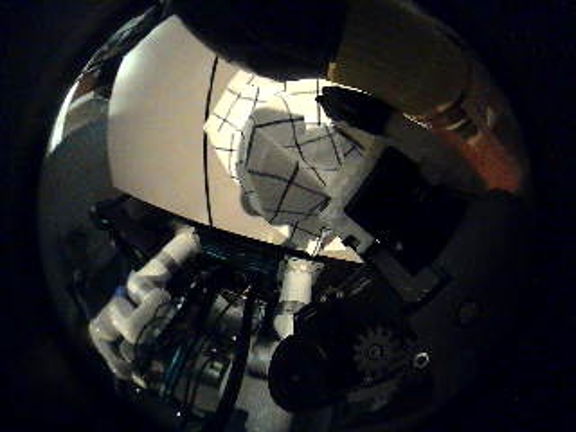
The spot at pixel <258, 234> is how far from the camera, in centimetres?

It's roughly 34 cm from the lens.

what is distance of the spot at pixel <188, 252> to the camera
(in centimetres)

I'd estimate 44 cm.

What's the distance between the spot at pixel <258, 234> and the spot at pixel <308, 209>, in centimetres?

roughly 18 cm

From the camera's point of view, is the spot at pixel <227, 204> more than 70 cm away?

No.

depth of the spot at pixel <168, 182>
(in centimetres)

The camera is 31 cm from the spot at pixel <168, 182>.

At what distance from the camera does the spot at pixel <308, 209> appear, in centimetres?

The camera is 21 cm from the spot at pixel <308, 209>.

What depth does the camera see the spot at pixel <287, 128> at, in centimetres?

Close to 15 cm.

